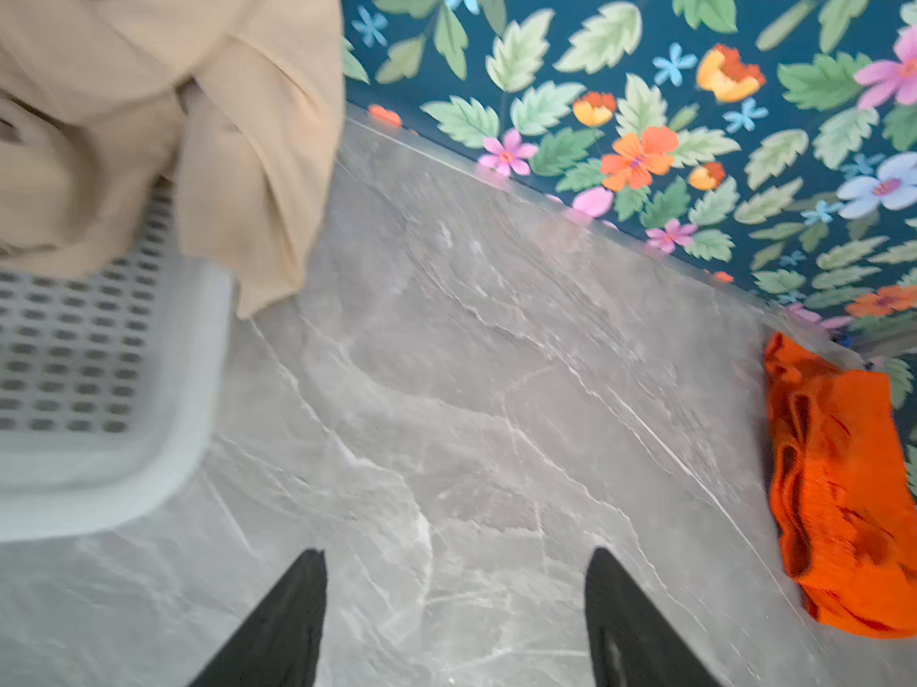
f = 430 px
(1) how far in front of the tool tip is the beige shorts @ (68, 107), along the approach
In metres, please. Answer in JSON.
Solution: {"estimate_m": 0.199}
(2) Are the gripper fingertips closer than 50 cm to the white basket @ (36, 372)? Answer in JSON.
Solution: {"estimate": true}
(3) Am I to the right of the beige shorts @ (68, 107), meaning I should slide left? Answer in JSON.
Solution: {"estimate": true}
